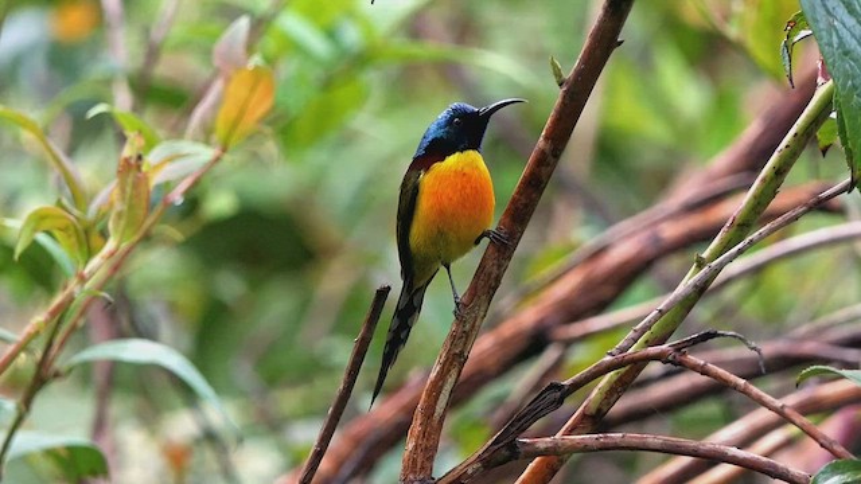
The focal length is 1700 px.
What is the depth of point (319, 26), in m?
0.685
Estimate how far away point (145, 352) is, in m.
0.497
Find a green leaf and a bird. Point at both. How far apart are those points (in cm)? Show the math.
Green leaf: pixel (152, 358), depth ≈ 49.4 cm
Bird: pixel (441, 214), depth ≈ 58.5 cm
Difference in the image plane ≈ 9.5 cm
Depth difference = 58.5 − 49.4 = 9.1 cm
Total distance = √(difference in the image plane² + depth difference²) = √(9.5² + 9.1²) = 13.2 cm
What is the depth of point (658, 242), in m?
0.652
